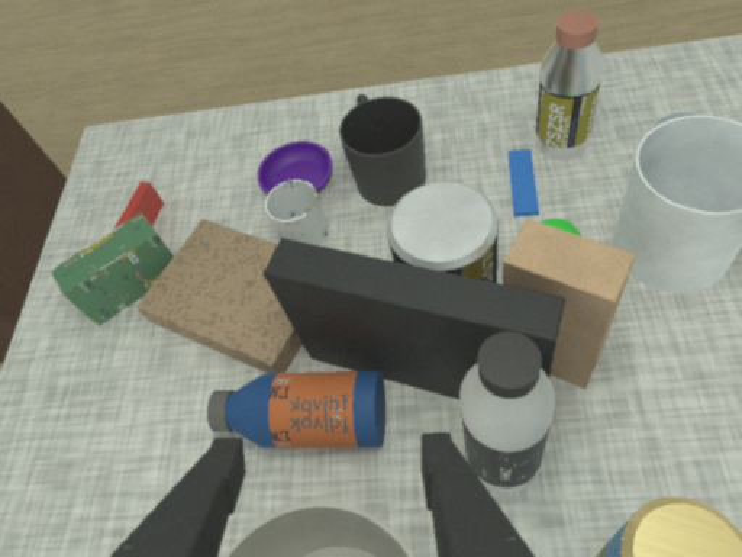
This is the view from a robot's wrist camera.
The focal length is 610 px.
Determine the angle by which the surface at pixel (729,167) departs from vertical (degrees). 0
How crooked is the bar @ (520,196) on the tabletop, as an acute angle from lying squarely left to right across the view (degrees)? 87
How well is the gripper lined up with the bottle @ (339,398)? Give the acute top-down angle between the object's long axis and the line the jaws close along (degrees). 4
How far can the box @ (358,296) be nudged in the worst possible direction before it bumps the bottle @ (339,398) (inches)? 0.2
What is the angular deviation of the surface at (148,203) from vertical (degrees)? 1
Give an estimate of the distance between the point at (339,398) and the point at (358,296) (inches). 3.3
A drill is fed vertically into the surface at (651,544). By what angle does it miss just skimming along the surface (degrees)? 90
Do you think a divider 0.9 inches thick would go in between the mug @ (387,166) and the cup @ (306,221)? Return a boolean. true
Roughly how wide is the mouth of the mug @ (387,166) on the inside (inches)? 2.7
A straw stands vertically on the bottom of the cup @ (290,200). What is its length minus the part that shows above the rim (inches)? 1.7
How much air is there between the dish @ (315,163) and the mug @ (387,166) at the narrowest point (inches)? 0.8
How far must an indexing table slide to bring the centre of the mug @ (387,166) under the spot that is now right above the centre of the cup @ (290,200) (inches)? 3.8
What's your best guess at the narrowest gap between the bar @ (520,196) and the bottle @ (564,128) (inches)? 0.3
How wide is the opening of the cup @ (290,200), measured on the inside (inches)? 1.7
